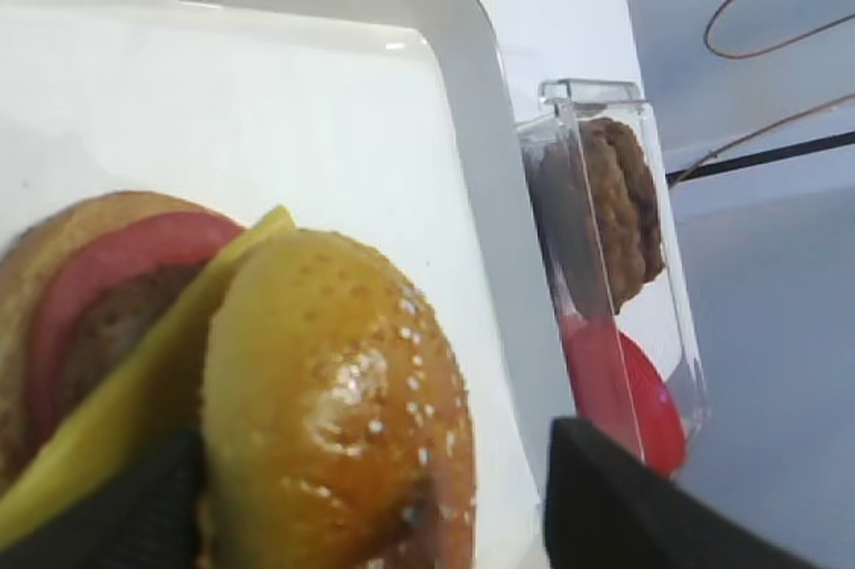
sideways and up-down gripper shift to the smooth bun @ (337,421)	left by 0.6 cm, then up by 2.0 cm
